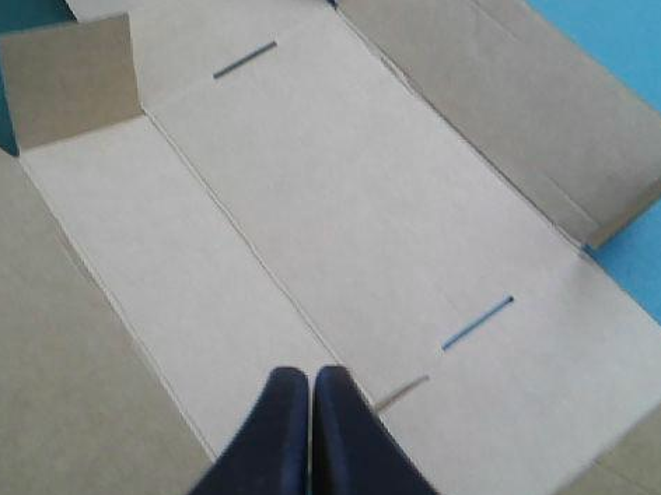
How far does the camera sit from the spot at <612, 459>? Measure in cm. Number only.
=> 41.9
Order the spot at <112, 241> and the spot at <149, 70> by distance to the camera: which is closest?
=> spot at <112, 241>
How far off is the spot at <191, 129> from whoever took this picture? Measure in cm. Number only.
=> 51.2
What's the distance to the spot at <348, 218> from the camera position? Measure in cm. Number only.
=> 48.6
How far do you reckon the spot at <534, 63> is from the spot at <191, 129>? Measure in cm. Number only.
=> 26.1
